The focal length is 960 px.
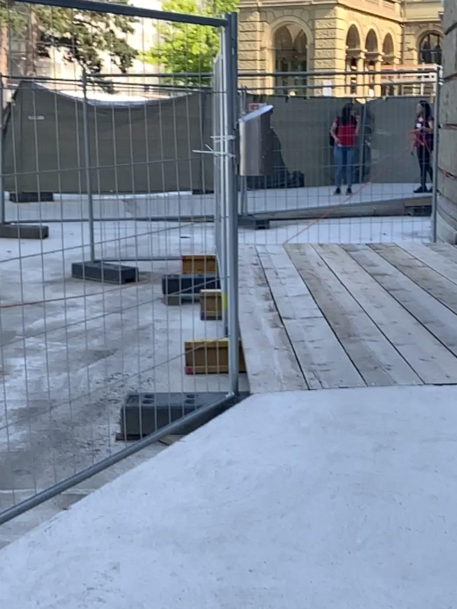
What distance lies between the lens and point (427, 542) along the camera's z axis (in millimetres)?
3080

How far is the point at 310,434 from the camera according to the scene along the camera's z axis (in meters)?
4.05

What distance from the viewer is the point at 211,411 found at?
4709 millimetres

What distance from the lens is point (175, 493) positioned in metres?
3.56

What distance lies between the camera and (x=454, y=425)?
13.3 feet

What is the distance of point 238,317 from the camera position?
466 cm

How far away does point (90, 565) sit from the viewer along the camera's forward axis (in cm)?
307

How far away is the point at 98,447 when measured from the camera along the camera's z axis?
4533mm

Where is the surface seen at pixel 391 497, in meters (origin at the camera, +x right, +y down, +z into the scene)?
(0.58, 0.69, 3.41)

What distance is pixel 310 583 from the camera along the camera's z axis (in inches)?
114

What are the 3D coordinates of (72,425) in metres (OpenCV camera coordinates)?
(-0.75, 0.58, 4.67)
